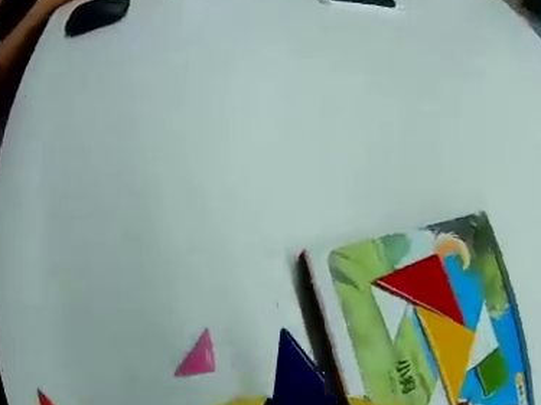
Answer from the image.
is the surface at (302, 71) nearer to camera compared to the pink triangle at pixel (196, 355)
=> no
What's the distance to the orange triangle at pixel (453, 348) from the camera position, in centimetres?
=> From where the picture was taken, the orange triangle at pixel (453, 348) is about 17.2 cm away.
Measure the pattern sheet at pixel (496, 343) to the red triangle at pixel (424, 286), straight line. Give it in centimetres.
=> Measured in 3D, the distance from the pattern sheet at pixel (496, 343) to the red triangle at pixel (424, 286) is 8.7 cm.
